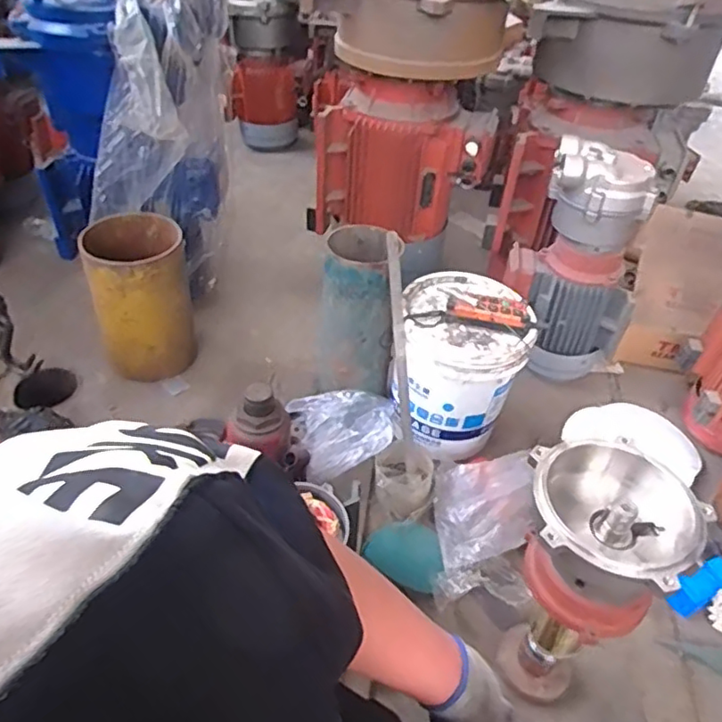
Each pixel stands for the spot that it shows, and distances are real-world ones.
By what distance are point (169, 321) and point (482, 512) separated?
797 mm

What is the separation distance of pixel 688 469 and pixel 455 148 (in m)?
0.93

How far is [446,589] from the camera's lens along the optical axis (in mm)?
1062

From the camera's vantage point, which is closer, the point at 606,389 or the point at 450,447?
the point at 450,447

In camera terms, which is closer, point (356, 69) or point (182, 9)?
point (182, 9)

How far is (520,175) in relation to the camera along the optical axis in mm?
1471

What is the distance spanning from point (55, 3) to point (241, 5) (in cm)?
101.7

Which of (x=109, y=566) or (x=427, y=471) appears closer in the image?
(x=109, y=566)

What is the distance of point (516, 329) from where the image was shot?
1.15 meters

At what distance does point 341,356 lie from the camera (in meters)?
1.27

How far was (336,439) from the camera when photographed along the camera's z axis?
121.4 cm

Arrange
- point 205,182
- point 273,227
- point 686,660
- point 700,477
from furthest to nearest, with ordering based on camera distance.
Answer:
point 273,227, point 205,182, point 700,477, point 686,660

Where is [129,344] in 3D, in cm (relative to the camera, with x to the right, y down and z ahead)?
(-52.7, -3.8, 135.9)

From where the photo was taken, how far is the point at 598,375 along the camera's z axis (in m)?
1.55

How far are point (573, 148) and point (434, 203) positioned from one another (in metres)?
0.41

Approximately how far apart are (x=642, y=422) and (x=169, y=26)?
1.33 m

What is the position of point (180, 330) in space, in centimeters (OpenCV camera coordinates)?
(-42.0, -7.2, 139.0)

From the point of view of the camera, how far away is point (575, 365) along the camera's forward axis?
1.46m

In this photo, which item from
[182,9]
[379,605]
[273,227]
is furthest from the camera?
[273,227]

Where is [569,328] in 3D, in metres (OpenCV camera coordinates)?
(0.486, -0.076, 1.395)

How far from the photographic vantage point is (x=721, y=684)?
3.267ft

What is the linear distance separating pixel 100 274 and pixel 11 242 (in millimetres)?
747

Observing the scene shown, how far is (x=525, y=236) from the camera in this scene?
1591 mm
